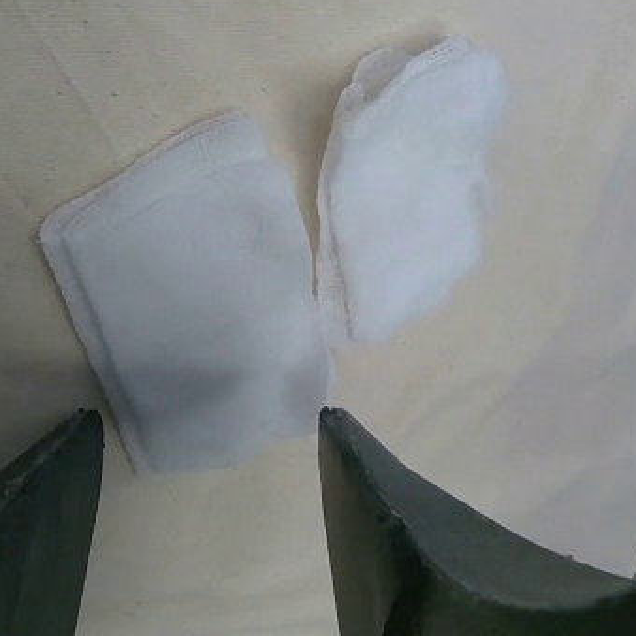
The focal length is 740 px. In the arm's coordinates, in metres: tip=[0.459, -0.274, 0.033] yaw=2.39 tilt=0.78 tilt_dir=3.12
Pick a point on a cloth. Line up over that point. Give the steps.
Cloth: pixel (177, 260)
Spot straight below the gripper: (187, 400)
Offset right in the image ≈ -0.002 m
Offset up in the image ≈ 0.031 m
Image right, in the arm's axes = (cos(yaw), sin(yaw)) = (cos(2.39), sin(2.39)) = (-0.731, 0.683)
Image up, in the arm's axes = (-sin(yaw), cos(yaw)) = (-0.683, -0.731)
Move = offset right * image right + offset up * image up = -0.002 * (-0.731, 0.683) + 0.031 * (-0.683, -0.731) = (-0.020, -0.024) m
Goal = tip + move = (0.459, -0.274) + (-0.020, -0.024) = (0.439, -0.298) m
Length of the move = sqrt((-0.020)^2 + (-0.024)^2) = 0.031 m
Lined up before the move (within 0.02 m)? 0.031 >= 0.02, so no
